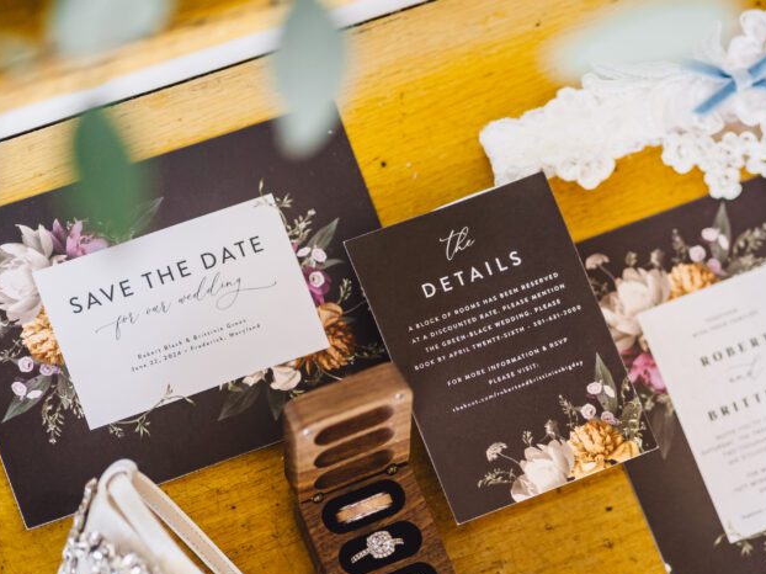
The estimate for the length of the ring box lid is 55 mm.
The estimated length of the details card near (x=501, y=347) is 125 mm.
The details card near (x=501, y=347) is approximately 84 mm in width.
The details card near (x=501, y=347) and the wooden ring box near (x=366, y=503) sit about 85 mm from each other.
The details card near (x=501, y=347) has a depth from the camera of 528 mm.
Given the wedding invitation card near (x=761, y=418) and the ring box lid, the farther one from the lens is the wedding invitation card.
